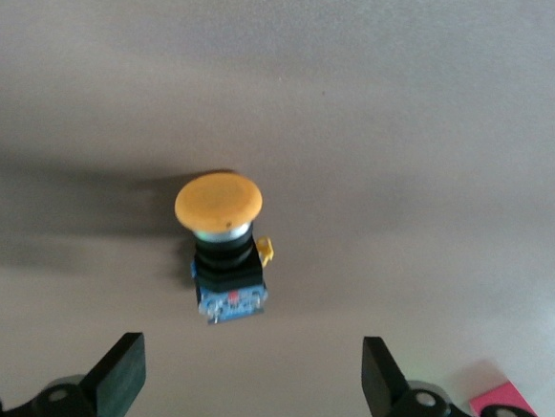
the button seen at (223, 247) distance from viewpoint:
17 cm
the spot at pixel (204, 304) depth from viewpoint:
18 cm
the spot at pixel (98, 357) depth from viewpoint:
23 cm
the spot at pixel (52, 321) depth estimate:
20 cm
